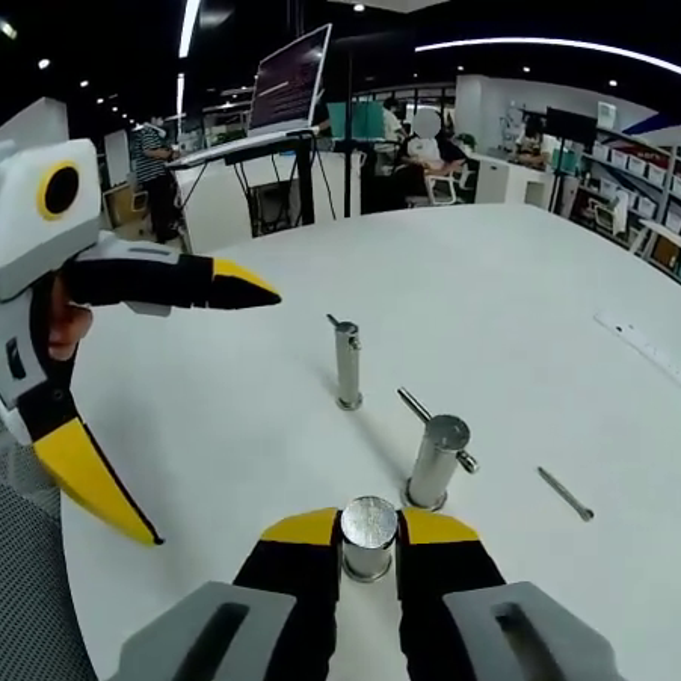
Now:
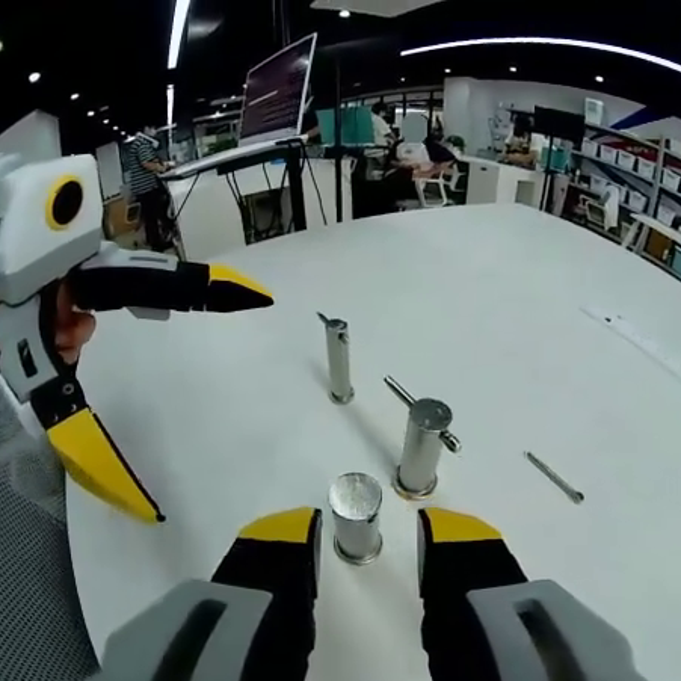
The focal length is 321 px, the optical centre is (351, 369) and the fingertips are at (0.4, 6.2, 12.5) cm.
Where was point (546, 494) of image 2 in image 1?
[557, 511]
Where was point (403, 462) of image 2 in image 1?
[414, 477]
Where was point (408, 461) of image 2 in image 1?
[419, 476]
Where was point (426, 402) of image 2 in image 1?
[443, 419]
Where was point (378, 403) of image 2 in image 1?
[388, 413]
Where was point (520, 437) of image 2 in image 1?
[531, 450]
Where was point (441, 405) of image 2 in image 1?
[459, 422]
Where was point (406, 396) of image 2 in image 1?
[422, 411]
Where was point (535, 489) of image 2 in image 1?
[545, 506]
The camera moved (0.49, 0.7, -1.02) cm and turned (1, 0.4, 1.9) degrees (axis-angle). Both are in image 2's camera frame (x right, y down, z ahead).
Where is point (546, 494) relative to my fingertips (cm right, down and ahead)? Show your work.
Match in image 1: (557, 511)
Lens distortion: too large to triangulate
Estimated depth ≈ 16.2 cm
Right of the camera ≈ 12.2 cm
Down from the camera ≈ 7.8 cm
Offset = (right, down, depth) − fingertips = (12.2, 7.8, 16.2) − (0.4, 6.2, 12.5) = (11.8, 1.6, 3.7) cm
Between the fingers? no
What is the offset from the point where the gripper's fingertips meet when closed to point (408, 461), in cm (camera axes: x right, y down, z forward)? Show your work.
Match in image 1: (419, 476)
Lens distortion: too large to triangulate
Estimated depth ≈ 15.3 cm
Right of the camera ≈ 2.8 cm
Down from the camera ≈ 4.6 cm
Offset = (right, down, depth) − fingertips = (2.8, 4.6, 15.3) − (0.4, 6.2, 12.5) = (2.4, -1.6, 2.8) cm
Between the fingers? no
